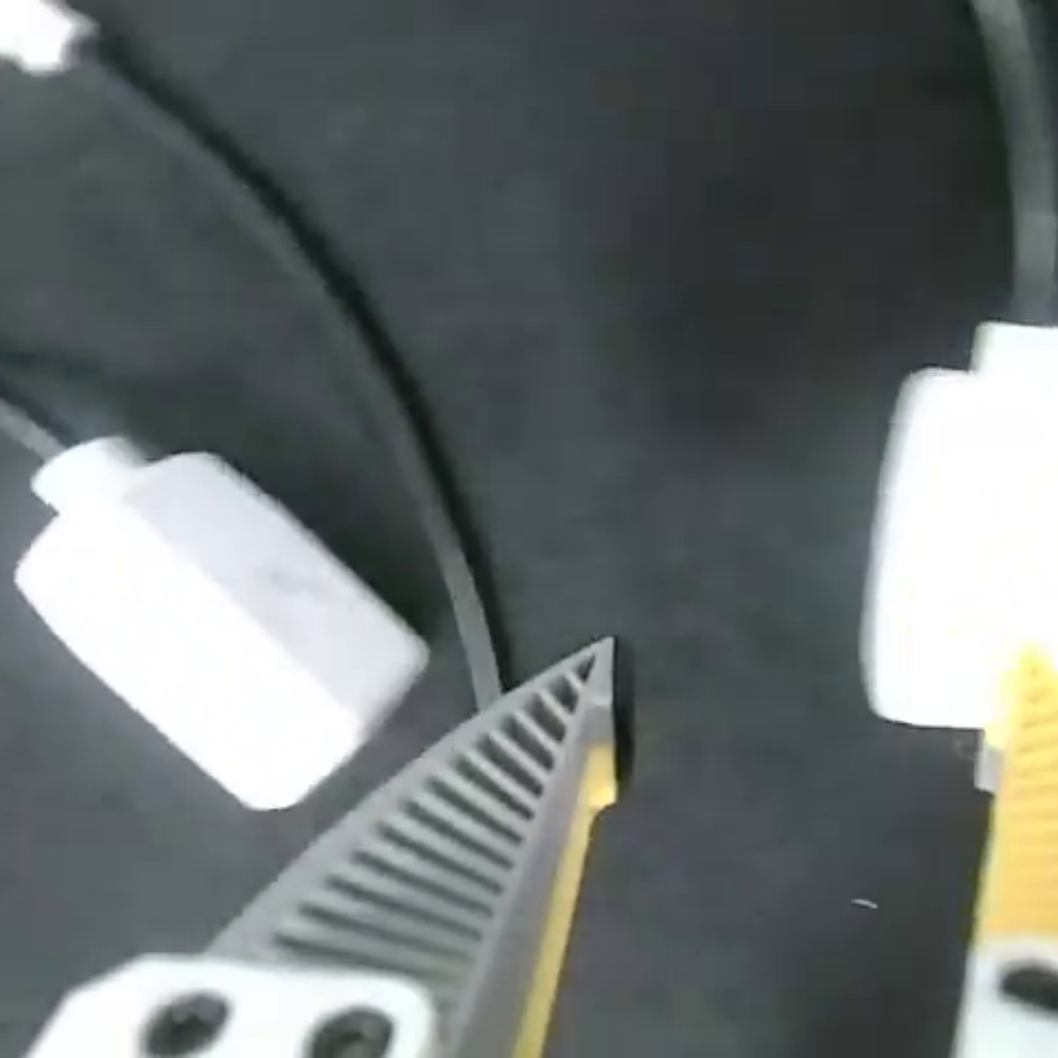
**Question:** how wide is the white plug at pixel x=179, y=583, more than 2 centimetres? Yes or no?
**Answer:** Yes

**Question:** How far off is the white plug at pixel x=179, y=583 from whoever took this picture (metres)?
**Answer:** About 0.131 metres

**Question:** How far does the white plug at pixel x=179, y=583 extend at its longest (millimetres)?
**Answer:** About 56 millimetres

